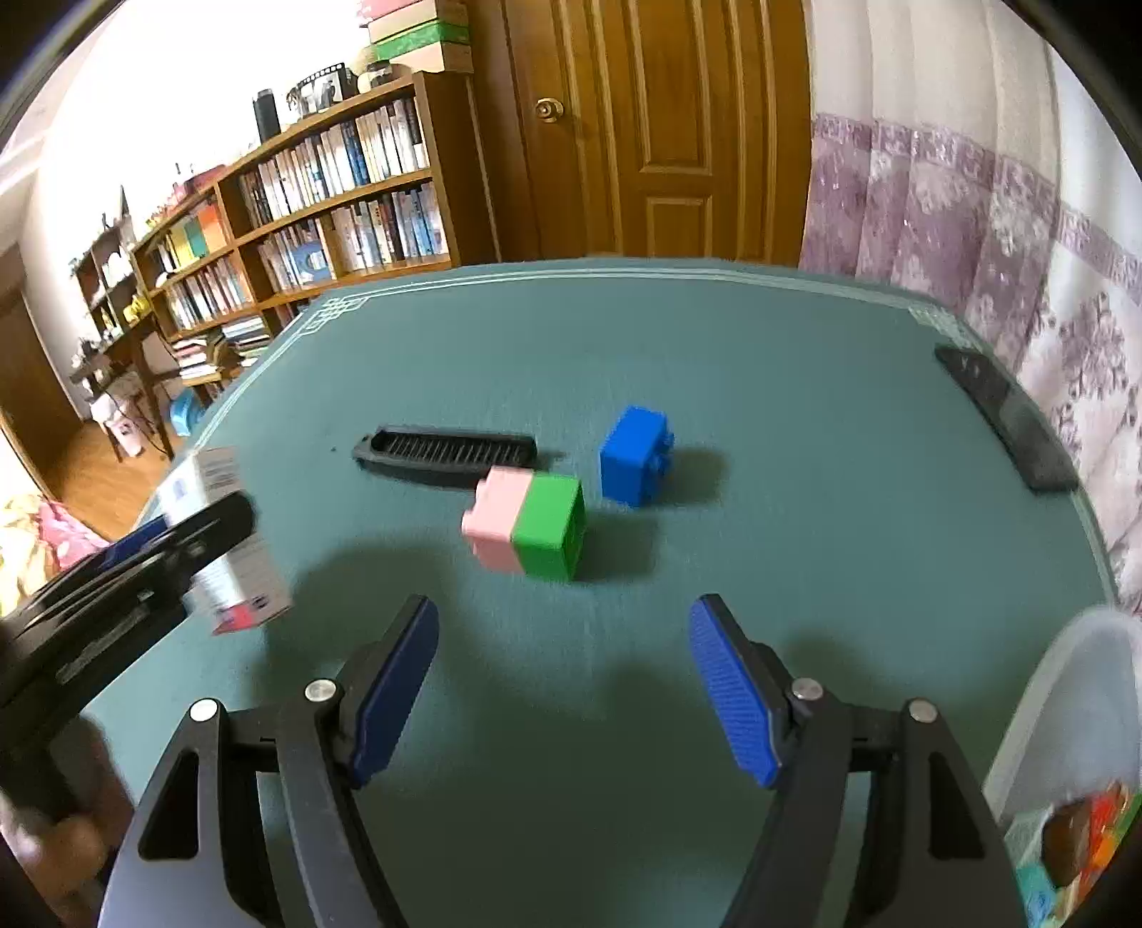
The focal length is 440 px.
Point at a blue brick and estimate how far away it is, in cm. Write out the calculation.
Pixel: (636, 449)
Opposite edges: (619, 502), (651, 410)
Span in the image = √((651 - 619)² + (502 - 410)²) = 97 px
Real span ≈ 4.3 cm
Depth = focal length · real span / span in the image = 440 · 4.3 / 97 = 19.5 cm
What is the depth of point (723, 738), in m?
0.13
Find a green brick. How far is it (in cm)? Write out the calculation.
Pixel: (553, 517)
Opposite edges: (540, 577), (557, 475)
Span in the image = √((557 - 540)² + (577 - 475)²) = 103 px
Real span ≈ 4.1 cm
Depth = focal length · real span / span in the image = 440 · 4.1 / 103 = 17.5 cm
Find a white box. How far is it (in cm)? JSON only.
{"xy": [240, 587], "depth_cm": 14.0}
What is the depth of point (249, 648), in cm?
16.7
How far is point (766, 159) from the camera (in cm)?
78.5
